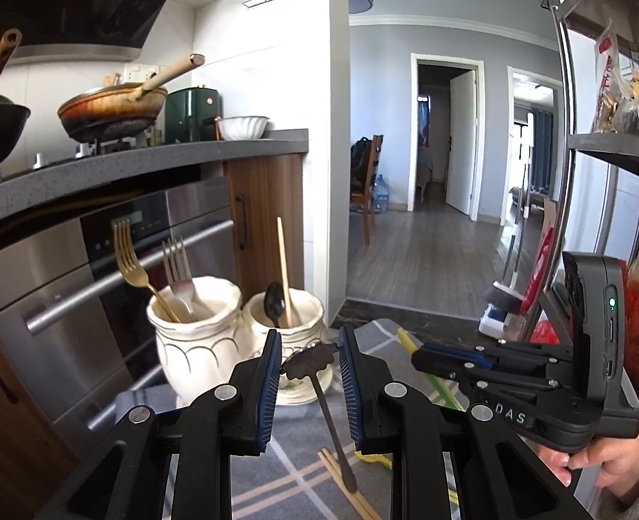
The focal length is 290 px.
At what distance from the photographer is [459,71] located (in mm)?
3115

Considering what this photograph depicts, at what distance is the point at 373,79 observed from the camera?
3007 mm

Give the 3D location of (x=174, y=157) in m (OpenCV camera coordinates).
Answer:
(-0.265, -0.191, 0.460)

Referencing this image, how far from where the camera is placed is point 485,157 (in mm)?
2925

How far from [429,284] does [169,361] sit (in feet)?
5.44

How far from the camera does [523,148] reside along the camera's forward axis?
37.25 inches

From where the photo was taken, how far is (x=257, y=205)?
2.639ft

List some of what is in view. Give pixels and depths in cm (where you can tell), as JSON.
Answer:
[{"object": "cream ceramic double holder", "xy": [199, 350], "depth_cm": 20.6}, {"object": "dark metal utensil", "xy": [312, 363], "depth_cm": 12.0}, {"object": "silver fork", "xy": [178, 266], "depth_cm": 24.2}, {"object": "black spoon", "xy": [275, 305], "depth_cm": 30.2}, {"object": "chopstick", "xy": [285, 270], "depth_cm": 31.7}, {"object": "metal shelf rack", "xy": [616, 144]}]

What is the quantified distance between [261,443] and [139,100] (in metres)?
0.74

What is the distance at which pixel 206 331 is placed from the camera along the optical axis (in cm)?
20.3

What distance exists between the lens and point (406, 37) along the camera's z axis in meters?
2.66

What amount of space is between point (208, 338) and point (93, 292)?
0.898ft

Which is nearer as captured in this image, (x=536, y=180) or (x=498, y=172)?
(x=498, y=172)

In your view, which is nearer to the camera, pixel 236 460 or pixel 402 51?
pixel 236 460

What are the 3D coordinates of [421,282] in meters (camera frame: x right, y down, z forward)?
(0.624, 0.138, 1.688)

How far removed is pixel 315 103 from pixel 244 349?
3.097ft

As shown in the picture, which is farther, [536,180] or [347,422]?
[536,180]

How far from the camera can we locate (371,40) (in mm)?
2796
